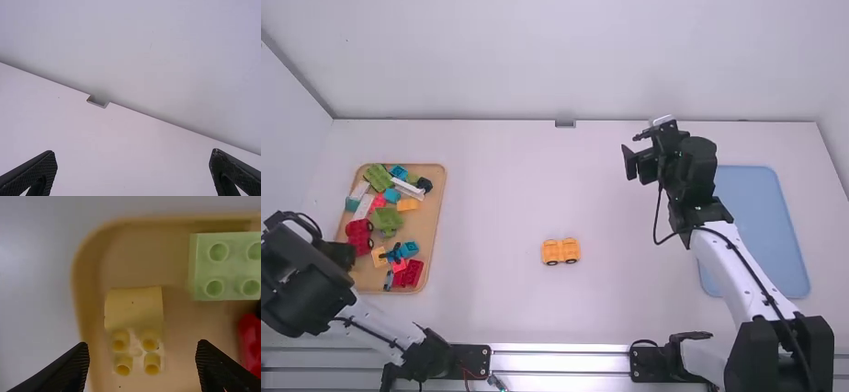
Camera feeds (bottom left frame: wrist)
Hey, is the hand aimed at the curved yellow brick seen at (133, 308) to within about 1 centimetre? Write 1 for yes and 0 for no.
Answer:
0
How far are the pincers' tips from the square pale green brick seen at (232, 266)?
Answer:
Roughly 6.2 centimetres.
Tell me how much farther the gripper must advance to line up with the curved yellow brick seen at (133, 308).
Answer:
Roughly 0.7 centimetres.
